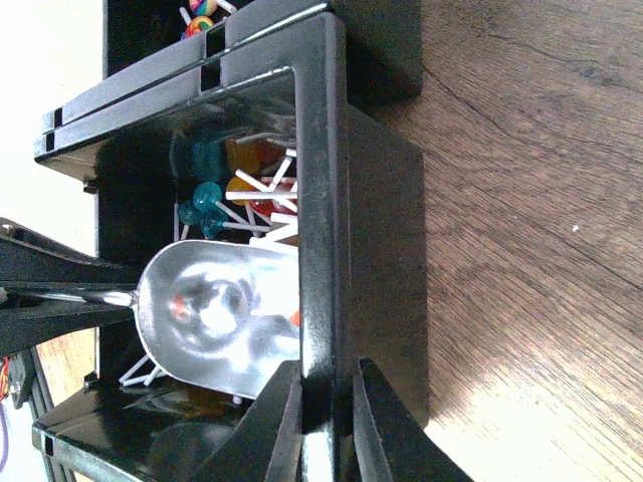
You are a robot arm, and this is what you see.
Relative to the jaws, the side-to-side position of the silvery metal scoop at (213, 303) is 4.8 centimeters to the left.
To be level with the silvery metal scoop, the gripper must still advance 6.8 centimeters.
